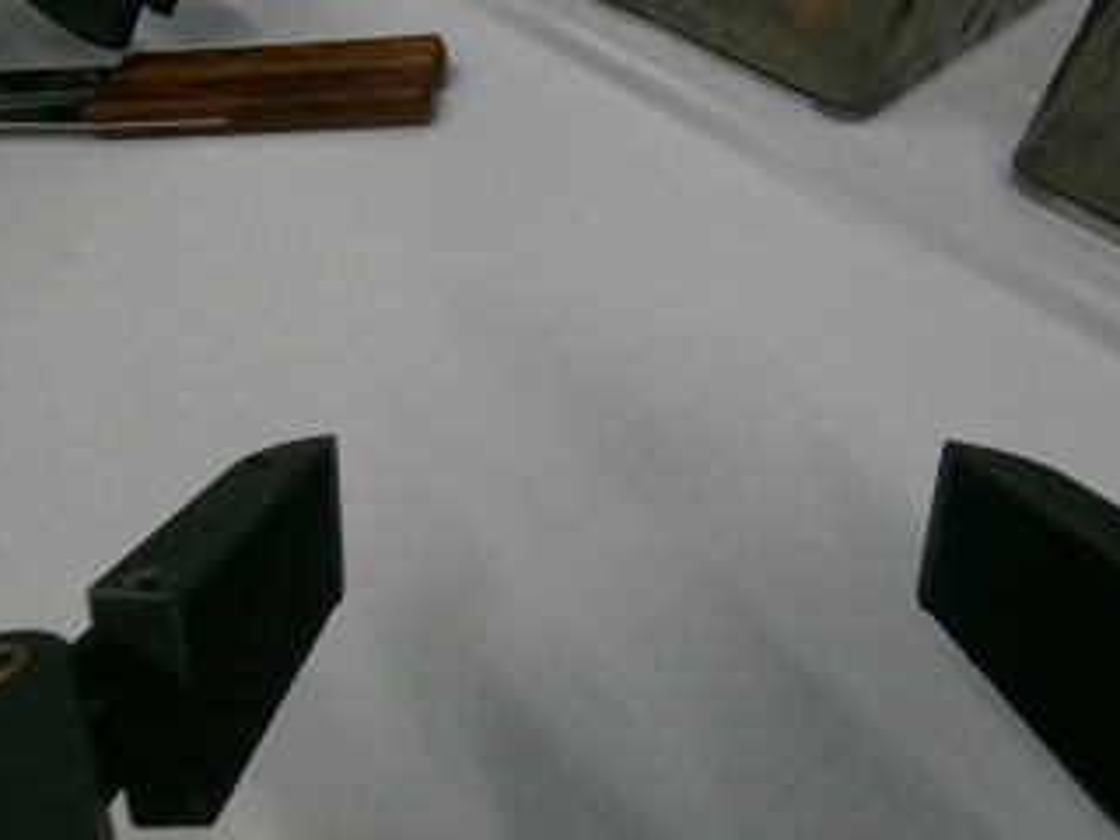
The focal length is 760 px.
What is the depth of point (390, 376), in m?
0.158
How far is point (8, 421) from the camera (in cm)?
15.7
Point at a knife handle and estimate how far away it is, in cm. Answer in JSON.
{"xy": [330, 82], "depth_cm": 20.9}
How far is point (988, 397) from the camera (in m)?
0.148
